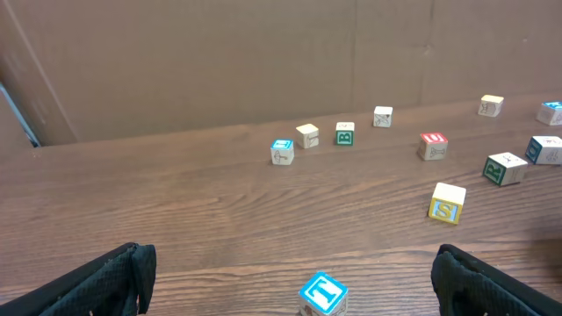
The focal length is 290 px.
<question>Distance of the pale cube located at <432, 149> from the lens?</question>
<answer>0.424 m</answer>
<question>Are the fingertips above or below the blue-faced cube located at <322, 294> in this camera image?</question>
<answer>Above</answer>
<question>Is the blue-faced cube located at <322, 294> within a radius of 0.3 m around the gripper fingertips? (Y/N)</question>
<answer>Y</answer>
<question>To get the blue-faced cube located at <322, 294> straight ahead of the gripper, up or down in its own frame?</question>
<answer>Down</answer>
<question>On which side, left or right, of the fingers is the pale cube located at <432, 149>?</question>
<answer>Right</answer>
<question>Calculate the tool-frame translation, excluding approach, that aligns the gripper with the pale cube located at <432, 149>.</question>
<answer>0.224 m to the right and 0.102 m down</answer>
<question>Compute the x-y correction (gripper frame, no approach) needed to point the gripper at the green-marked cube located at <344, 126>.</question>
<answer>0.108 m to the right and 0.096 m down</answer>
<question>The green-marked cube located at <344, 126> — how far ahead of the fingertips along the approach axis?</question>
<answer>0.397 m</answer>
